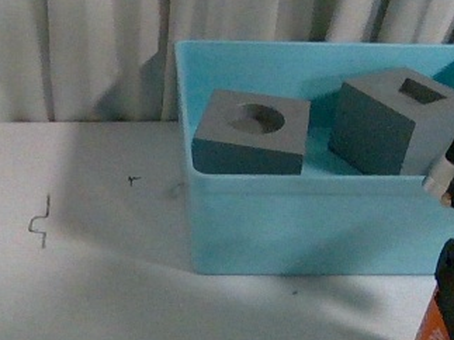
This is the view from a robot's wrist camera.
What's the sideways correction so the jaws line up with the blue box at <315, 224>?
Right 114 mm.
Which side of the fingers is the square-recess cube at <401, 120> on, and how far over?
Right 216 mm.
Looking at this frame, should the TCP go left to align with the round-recess cube at <253, 134>? Return a boolean.
False
